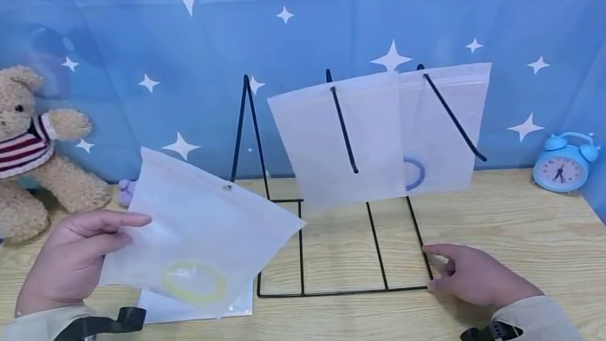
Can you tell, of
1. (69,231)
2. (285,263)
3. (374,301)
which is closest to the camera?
(69,231)

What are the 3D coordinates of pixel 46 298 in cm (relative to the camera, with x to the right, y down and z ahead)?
(-24.6, 13.7, 40.2)

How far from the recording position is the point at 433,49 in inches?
24.59

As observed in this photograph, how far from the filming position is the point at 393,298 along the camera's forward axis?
563 millimetres

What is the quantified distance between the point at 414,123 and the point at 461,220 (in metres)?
0.236

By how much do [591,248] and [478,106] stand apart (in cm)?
33.3

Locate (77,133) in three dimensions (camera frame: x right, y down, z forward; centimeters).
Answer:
(-36.0, -6.4, 68.6)

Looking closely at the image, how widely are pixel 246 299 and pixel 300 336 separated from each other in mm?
95

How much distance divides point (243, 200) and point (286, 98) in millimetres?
177

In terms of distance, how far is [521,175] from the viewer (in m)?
0.766

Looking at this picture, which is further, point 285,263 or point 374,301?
point 285,263

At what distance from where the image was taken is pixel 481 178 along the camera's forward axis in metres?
0.763

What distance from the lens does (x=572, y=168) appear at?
0.692 m

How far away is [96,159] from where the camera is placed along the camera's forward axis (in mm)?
745

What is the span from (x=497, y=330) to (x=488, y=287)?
0.180 ft

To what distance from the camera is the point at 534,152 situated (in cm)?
74.4

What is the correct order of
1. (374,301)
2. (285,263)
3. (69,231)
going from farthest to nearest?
(285,263) > (374,301) > (69,231)

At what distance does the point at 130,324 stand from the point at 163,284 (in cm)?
6.5

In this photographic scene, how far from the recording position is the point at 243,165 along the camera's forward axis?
0.717 meters

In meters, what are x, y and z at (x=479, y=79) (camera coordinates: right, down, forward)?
(0.219, -0.125, 0.505)

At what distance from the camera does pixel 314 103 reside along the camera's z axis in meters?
0.503
